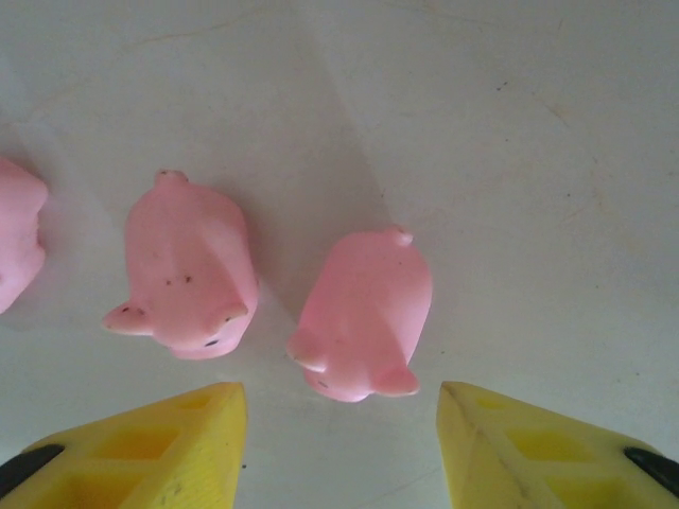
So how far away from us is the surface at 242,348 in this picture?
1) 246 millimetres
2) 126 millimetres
2)
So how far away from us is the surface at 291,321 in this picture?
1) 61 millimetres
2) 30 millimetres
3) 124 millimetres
3)
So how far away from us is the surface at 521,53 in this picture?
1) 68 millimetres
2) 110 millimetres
2)
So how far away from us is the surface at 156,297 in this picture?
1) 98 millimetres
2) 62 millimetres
1)
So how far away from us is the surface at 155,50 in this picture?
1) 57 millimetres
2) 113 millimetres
2)
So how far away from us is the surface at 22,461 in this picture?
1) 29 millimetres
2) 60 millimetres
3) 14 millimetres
2)
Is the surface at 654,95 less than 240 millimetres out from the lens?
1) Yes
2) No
1)
